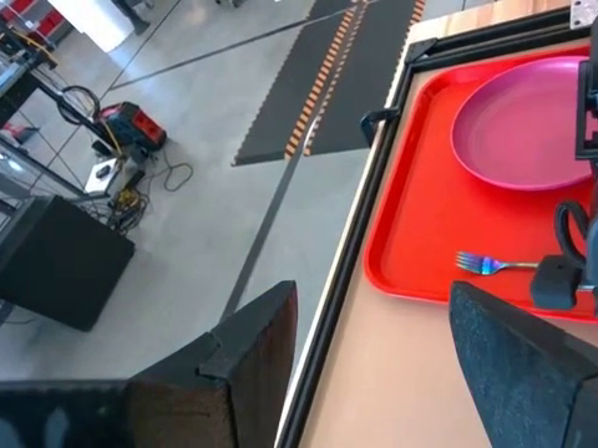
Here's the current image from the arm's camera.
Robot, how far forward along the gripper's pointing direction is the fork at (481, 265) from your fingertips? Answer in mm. 374
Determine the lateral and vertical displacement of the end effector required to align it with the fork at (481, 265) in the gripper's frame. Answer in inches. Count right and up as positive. (6.8, -6.6)
